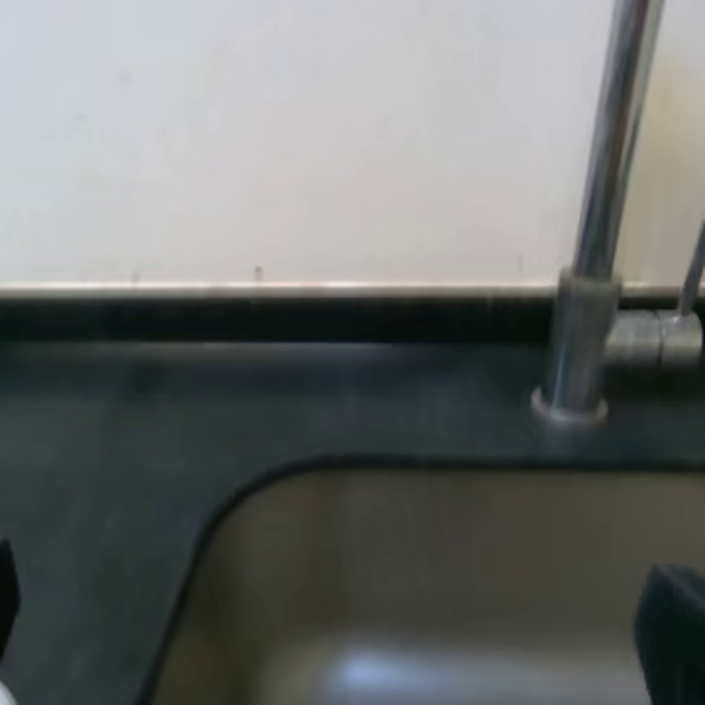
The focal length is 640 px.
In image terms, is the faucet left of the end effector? No.
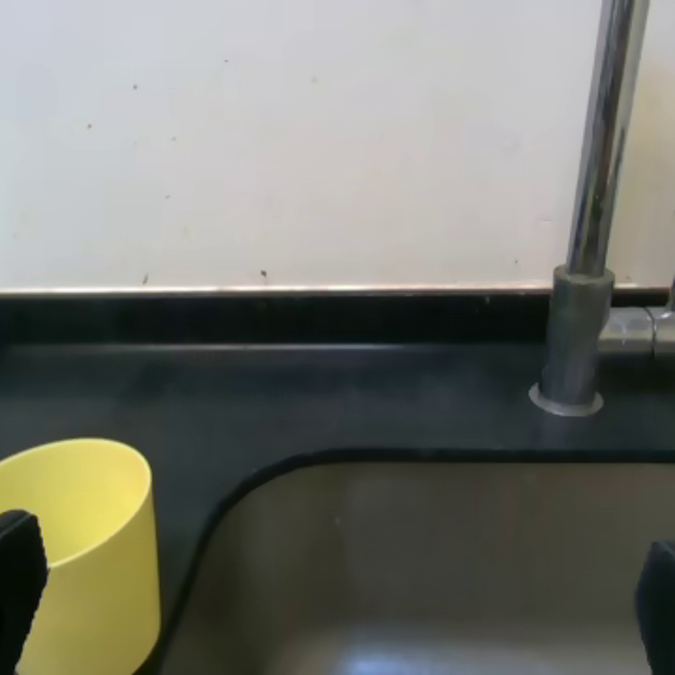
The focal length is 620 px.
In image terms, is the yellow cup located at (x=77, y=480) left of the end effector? Yes.
